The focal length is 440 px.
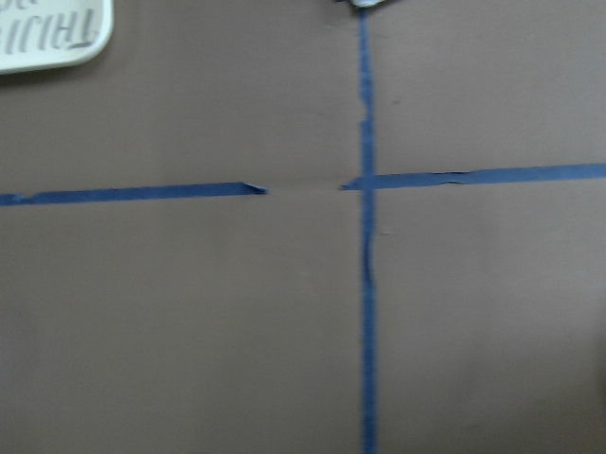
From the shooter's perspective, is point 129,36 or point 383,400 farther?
point 129,36

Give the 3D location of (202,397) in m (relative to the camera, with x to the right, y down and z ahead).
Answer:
(-0.073, 0.123, 0.312)

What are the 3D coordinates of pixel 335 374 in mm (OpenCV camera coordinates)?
(22, 104, 307)

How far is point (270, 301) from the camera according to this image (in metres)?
0.314

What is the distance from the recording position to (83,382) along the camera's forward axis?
0.319m

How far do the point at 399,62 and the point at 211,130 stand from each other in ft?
0.478

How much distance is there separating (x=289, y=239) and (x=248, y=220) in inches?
1.29

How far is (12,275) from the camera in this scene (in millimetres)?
329

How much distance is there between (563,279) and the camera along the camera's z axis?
30.0 centimetres

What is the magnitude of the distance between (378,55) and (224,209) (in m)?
0.159

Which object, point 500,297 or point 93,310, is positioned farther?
point 93,310

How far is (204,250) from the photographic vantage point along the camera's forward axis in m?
0.319

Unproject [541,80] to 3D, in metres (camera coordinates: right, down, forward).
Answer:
(0.168, -0.103, 0.310)

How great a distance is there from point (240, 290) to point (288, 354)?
0.056 metres

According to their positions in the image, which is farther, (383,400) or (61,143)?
(61,143)

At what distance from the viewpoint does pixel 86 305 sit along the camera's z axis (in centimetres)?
32.3

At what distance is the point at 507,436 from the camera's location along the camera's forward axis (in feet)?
0.970

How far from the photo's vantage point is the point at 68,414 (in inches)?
12.54

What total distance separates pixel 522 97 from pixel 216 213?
0.234 metres

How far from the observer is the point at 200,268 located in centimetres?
31.9

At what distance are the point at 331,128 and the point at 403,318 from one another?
0.476 ft
